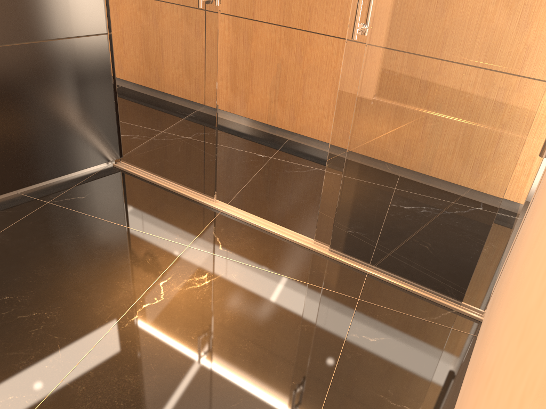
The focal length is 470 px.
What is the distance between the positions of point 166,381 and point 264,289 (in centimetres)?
71

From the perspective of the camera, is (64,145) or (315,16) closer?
(64,145)

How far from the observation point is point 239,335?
2.17 metres

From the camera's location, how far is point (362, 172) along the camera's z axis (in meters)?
2.40

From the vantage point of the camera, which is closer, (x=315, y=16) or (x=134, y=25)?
(x=134, y=25)

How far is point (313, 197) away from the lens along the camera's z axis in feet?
10.8

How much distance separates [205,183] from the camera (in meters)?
3.08

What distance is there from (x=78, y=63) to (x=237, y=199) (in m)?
1.31

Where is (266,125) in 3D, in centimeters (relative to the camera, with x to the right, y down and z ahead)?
(-5, -70, 420)

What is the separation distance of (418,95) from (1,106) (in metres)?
2.28

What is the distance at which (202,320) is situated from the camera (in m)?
2.23

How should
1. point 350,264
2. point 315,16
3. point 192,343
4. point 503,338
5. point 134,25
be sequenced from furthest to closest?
1. point 315,16
2. point 134,25
3. point 350,264
4. point 192,343
5. point 503,338

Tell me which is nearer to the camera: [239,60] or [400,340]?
[400,340]

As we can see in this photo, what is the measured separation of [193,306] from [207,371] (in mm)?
395

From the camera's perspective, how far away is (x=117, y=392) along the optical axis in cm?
187

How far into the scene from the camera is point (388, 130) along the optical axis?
2.24 m

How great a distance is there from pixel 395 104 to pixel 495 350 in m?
1.25

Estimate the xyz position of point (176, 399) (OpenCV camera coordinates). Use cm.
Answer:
(-38, 77, 187)

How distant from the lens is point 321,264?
105 inches

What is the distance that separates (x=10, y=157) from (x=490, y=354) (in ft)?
9.09

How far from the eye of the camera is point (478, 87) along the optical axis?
1.96 metres

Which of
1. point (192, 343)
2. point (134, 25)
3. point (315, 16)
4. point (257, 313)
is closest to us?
point (192, 343)

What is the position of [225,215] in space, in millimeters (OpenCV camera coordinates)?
(-302, 70, 3023)
